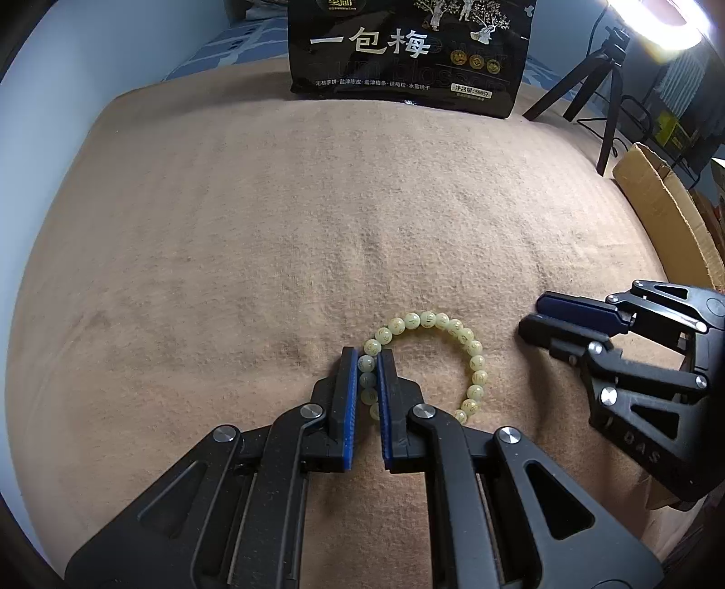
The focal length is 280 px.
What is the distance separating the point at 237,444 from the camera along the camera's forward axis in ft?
0.204

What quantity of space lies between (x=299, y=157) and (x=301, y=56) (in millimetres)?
116

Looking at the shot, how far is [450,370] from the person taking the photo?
0.121 meters

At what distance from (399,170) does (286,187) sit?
75 millimetres

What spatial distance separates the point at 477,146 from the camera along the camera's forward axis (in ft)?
0.662

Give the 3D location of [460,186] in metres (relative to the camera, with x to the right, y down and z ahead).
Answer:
(0.067, -0.069, 0.176)

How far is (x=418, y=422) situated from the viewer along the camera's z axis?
0.243ft

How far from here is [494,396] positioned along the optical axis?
0.379 feet

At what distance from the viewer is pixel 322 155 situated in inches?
6.98

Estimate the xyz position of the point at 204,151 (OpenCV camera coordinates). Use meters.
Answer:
(-0.124, -0.106, 0.175)

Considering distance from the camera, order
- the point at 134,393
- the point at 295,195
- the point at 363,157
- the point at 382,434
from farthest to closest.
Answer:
the point at 363,157, the point at 295,195, the point at 134,393, the point at 382,434

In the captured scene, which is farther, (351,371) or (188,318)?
(188,318)

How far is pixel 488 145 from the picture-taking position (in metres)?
0.206

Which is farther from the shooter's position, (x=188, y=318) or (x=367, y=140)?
(x=367, y=140)

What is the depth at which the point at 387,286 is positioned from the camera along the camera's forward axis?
0.138 m

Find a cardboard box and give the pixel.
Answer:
(661, 212)

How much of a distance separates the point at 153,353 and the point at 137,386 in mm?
21

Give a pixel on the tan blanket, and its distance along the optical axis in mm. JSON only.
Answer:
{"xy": [271, 226], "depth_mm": 148}

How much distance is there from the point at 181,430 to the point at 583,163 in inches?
16.65
